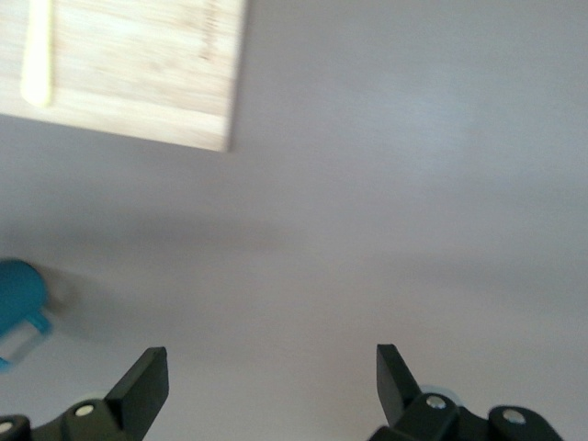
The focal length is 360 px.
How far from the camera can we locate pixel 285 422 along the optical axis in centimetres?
45.9

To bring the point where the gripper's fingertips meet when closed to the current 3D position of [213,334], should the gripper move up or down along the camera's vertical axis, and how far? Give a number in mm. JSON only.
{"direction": "down", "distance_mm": 76}

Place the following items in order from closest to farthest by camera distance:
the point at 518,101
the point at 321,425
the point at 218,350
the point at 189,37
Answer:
the point at 189,37 → the point at 518,101 → the point at 218,350 → the point at 321,425

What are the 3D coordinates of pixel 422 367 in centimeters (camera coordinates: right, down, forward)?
(15.8, 18.3, 44.3)

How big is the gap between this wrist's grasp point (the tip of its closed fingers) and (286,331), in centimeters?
27.4

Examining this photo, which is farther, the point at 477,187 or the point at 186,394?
the point at 186,394

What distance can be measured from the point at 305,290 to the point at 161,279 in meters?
0.167

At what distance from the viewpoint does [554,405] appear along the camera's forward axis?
460 millimetres

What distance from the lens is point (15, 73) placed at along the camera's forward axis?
35.1 centimetres

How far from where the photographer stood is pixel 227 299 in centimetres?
41.7

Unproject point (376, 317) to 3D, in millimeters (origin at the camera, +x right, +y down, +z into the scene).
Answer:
(96, 114, 426)

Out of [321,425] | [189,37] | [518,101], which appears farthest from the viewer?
[321,425]

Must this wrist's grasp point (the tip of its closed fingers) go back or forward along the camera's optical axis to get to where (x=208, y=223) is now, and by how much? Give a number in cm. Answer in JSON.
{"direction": "forward", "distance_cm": 23.1}

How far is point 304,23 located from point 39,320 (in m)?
0.428

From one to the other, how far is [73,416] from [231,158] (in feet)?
0.998

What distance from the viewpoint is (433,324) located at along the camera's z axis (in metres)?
0.429

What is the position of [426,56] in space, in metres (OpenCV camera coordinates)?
(0.132, -0.168, 0.358)

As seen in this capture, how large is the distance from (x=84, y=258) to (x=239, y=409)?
0.869 feet

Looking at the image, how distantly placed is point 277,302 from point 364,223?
0.137 metres

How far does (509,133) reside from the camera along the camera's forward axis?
1.237ft

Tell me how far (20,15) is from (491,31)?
0.460 m

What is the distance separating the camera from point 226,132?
0.370 meters

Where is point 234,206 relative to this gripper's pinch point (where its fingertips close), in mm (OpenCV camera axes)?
(-57, -77, 227)

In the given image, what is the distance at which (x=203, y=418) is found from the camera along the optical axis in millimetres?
456

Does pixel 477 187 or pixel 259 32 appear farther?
pixel 477 187

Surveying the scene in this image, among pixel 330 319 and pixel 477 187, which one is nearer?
pixel 477 187

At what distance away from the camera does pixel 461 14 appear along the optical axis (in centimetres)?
35.0
